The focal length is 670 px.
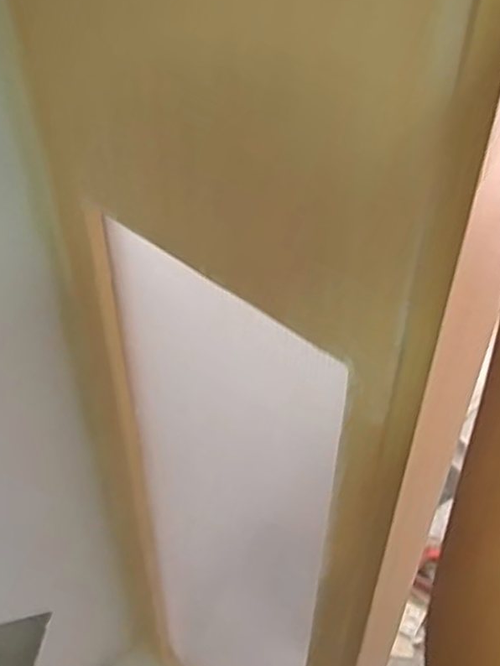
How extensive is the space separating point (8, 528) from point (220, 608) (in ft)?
1.266

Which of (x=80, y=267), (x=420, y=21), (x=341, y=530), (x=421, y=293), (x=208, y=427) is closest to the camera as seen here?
(x=420, y=21)

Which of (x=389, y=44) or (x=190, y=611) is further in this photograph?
(x=190, y=611)

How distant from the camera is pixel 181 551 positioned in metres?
1.119

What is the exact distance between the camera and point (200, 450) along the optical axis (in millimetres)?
1063

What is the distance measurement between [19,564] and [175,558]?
0.267 metres

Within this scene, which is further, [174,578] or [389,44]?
[174,578]

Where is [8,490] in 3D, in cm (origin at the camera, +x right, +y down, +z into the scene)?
(-40.7, 26.5, 107.8)

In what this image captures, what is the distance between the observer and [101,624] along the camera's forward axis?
4.407 ft

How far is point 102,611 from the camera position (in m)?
1.334

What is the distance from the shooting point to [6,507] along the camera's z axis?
107.3 cm

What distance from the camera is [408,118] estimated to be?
378 millimetres

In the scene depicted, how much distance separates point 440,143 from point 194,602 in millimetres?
977

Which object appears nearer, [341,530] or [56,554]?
[341,530]

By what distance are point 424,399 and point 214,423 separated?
638 mm

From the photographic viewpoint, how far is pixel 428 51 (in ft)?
1.158

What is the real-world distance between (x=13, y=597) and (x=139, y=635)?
0.419 metres

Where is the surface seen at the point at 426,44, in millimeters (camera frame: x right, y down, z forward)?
(87, -142, 354)

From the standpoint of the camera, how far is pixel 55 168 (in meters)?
0.731

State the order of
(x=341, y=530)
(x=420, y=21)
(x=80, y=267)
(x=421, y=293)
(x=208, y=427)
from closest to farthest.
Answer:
(x=420, y=21) → (x=421, y=293) → (x=341, y=530) → (x=80, y=267) → (x=208, y=427)

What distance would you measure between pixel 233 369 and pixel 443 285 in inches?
24.85

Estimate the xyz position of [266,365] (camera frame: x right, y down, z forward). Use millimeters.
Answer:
(23, 49, 980)

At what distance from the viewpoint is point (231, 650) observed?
1.105 meters
